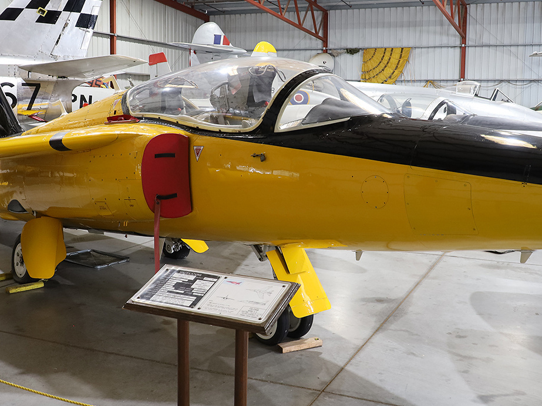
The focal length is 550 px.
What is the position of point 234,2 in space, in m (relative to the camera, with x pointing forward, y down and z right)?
(27.53, -10.15, -1.81)

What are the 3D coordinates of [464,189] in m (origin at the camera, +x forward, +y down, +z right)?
(2.80, -0.07, 1.01)

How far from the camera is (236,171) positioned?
365cm

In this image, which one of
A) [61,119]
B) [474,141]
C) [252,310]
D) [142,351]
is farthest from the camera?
[61,119]

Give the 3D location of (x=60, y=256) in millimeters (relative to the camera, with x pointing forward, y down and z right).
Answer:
(5268, 491, -1940)

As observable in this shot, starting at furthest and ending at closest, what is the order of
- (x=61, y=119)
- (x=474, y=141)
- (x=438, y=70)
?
(x=438, y=70)
(x=61, y=119)
(x=474, y=141)

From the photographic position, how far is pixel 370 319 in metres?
4.71

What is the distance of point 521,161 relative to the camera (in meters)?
2.69

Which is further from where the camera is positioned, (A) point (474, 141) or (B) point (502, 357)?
(B) point (502, 357)

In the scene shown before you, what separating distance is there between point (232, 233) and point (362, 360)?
1.28 metres

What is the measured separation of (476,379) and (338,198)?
1.53 meters

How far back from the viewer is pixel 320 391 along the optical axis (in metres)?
3.46

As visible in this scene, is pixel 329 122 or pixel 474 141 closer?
pixel 474 141

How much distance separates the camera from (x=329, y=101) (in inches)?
139

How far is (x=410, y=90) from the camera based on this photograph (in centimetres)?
840

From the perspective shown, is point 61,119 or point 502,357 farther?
point 61,119

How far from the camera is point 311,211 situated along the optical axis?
11.1 feet

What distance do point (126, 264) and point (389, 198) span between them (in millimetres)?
4396

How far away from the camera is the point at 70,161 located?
4.51 m

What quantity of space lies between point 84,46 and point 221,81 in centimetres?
834

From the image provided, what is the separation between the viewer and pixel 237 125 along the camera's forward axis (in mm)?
3738

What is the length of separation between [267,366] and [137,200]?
1498mm

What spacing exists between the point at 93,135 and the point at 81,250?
357cm
